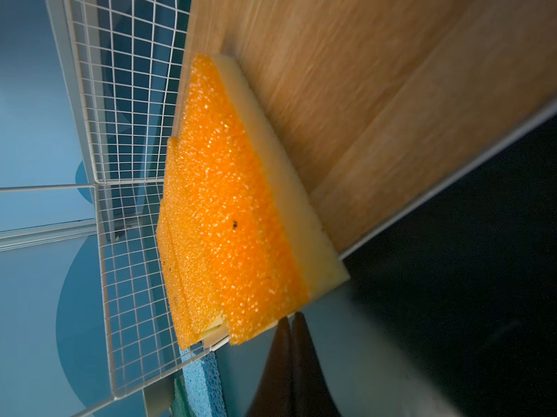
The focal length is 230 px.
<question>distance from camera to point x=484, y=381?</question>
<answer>about 62 mm</answer>
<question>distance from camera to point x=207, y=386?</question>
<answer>about 239 mm</answer>
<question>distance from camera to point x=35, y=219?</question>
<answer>about 561 mm</answer>
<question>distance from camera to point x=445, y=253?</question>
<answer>about 64 mm</answer>
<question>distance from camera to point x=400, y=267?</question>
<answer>about 75 mm</answer>
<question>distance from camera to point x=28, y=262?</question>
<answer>about 594 mm</answer>
